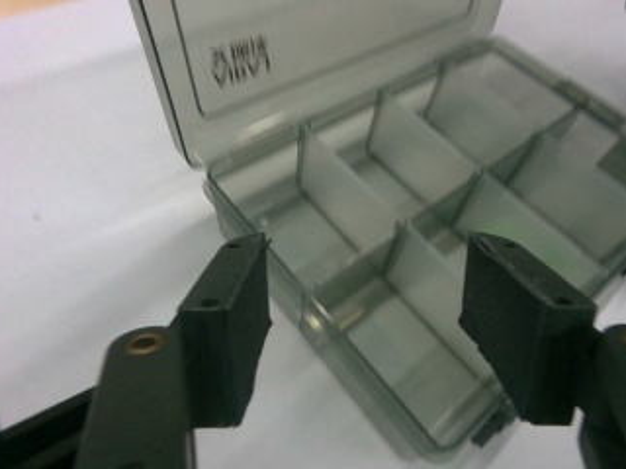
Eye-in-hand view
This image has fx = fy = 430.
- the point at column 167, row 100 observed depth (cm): 16.3
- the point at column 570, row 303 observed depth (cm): 6.9
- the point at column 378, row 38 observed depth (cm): 20.9
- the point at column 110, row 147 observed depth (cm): 22.3
